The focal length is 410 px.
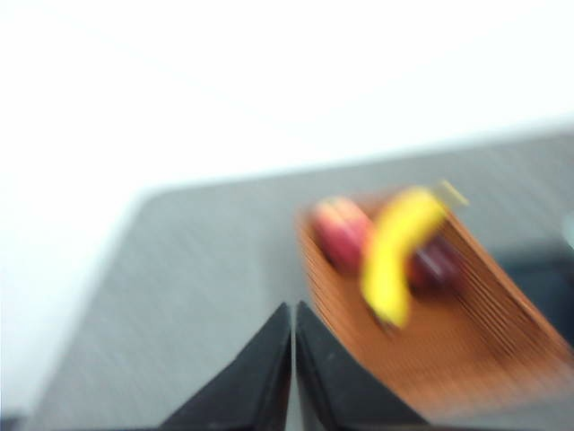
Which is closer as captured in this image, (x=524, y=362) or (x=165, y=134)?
(x=524, y=362)

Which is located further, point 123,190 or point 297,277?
point 123,190

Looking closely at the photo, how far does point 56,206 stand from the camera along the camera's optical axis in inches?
28.93

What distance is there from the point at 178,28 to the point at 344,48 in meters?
0.289

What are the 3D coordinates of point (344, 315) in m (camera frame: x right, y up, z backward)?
(0.058, -0.113, -0.460)

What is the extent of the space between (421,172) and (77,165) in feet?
2.142

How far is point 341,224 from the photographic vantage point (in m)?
0.497

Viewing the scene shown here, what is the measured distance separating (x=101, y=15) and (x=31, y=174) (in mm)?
289

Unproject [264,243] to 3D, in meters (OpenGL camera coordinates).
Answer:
(-0.045, -0.043, -0.619)

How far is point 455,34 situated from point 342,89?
0.719ft

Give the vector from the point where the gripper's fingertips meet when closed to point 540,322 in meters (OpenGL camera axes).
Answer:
(0.212, -0.063, -0.231)

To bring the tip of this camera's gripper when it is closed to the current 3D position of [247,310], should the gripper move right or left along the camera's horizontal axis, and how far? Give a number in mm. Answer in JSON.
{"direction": "left", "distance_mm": 59}

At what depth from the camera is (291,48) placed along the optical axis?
721 millimetres

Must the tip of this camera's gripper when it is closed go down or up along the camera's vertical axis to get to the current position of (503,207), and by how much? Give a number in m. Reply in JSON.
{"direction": "up", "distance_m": 0.042}

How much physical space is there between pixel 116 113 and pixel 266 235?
0.377m

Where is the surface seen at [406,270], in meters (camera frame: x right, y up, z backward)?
(0.127, -0.062, -0.458)

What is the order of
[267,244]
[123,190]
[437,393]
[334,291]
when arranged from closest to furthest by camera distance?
[437,393] → [334,291] → [267,244] → [123,190]

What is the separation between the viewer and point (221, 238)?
64.6cm

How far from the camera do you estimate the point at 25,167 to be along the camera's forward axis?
0.679 metres

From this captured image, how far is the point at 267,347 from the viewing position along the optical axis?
0.093 m

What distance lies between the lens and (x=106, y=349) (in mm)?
479

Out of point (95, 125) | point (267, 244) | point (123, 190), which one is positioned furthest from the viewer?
point (123, 190)

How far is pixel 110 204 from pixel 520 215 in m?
0.748

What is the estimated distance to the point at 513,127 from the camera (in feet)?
2.740

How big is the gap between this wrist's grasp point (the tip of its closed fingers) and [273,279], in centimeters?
42.7

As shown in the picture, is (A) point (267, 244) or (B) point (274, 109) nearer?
(A) point (267, 244)

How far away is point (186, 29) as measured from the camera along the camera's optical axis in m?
0.689
